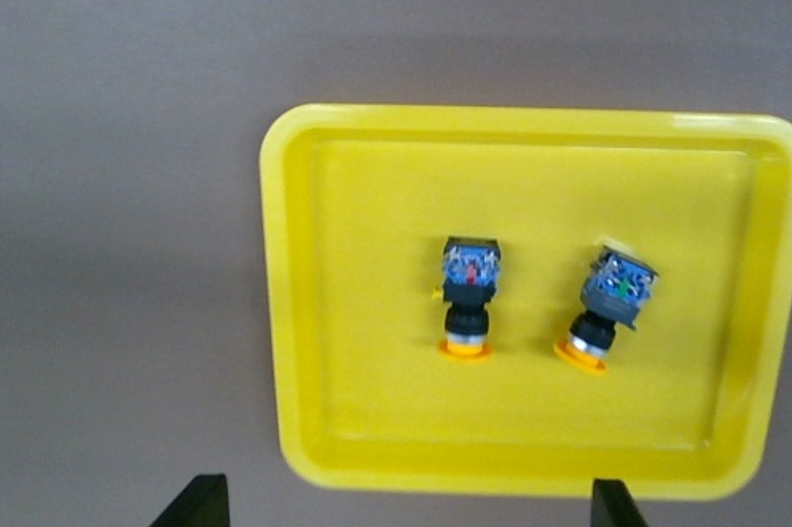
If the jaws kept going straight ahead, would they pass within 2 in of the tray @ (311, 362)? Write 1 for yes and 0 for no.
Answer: 0
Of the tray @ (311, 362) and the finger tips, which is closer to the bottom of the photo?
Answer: the finger tips
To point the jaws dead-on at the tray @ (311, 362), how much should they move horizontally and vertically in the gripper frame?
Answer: left 3.5 in; down 1.5 in
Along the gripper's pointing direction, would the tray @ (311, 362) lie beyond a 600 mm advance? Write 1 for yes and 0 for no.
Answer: 0
